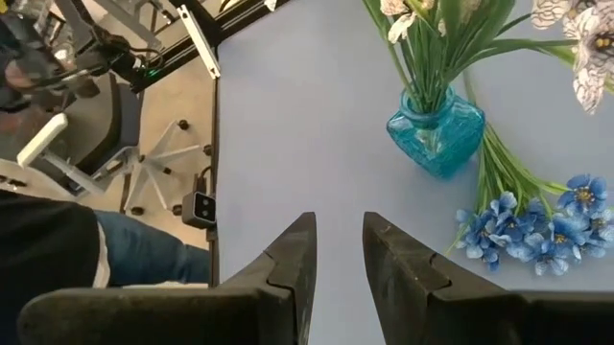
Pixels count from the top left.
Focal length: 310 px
[request] What's the camera depth reading for the blue sprig at (528, 230)? A rough figure will do.
[reply] 268 mm
[request] Determine the distance from the spot at pixel (280, 150) to the blue sprig at (528, 230). A rough figure will do.
[reply] 337 mm
[request] Length of the straight line joining the spot at pixel (318, 43) and the spot at pixel (544, 87)? A rough figure will do.
[reply] 348 mm
